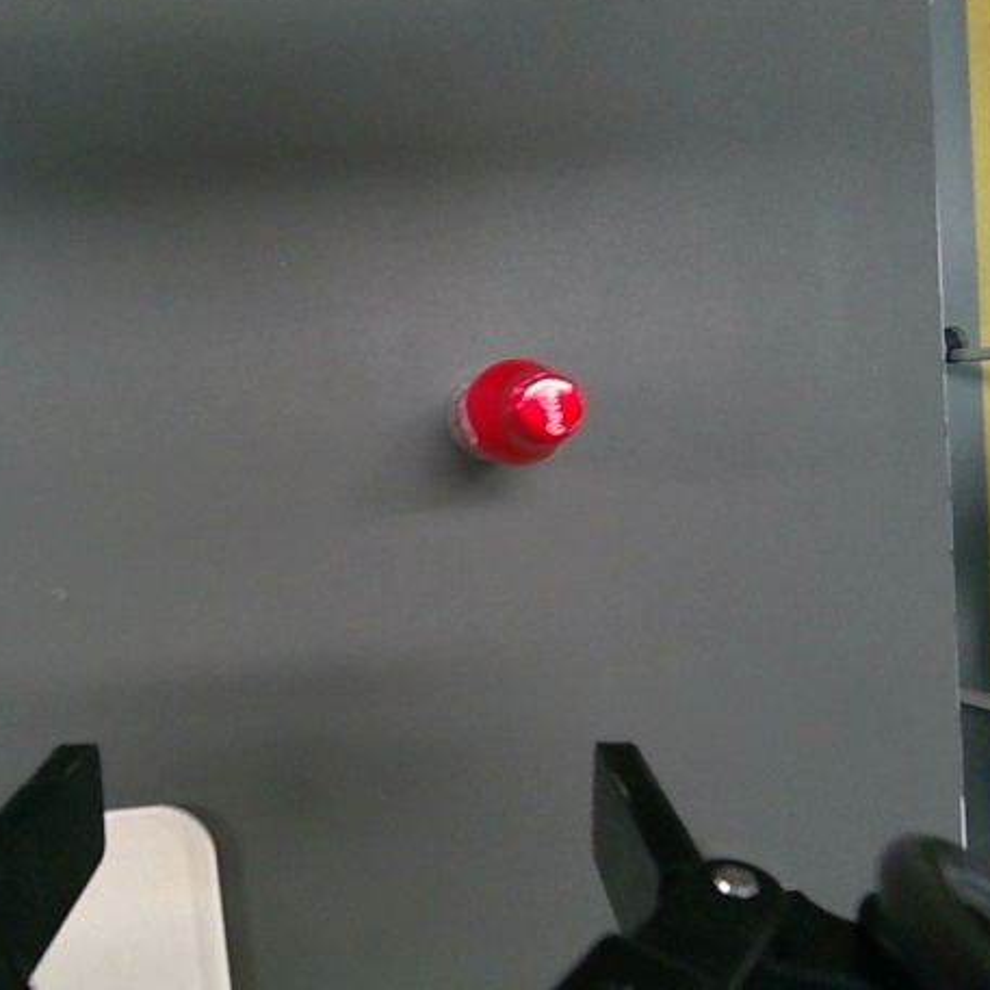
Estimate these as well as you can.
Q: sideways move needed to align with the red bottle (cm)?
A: right 6.4 cm
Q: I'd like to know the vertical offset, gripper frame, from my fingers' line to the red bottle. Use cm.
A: up 5.3 cm
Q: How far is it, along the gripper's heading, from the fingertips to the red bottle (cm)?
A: 21.4 cm
